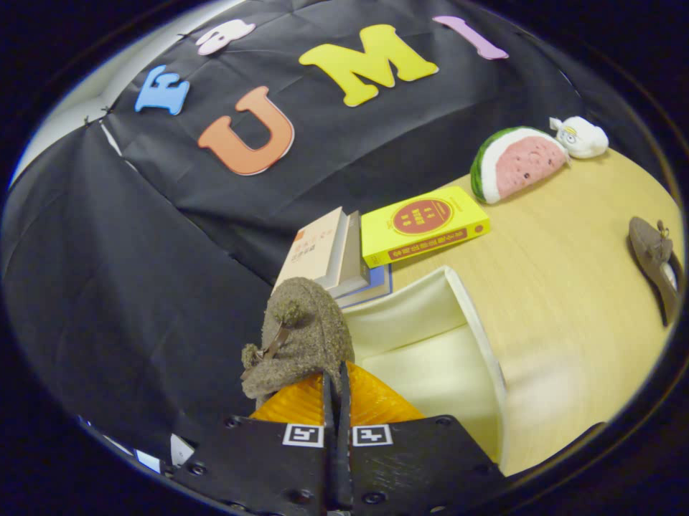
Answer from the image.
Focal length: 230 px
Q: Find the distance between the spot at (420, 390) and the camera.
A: around 25.7 centimetres
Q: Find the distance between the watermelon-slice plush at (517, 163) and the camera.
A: around 35.2 centimetres
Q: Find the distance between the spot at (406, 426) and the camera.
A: around 6.2 centimetres
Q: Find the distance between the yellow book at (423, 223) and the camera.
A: around 44.7 centimetres
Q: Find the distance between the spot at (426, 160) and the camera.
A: around 65.4 centimetres
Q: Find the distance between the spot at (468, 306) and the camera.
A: around 17.8 centimetres
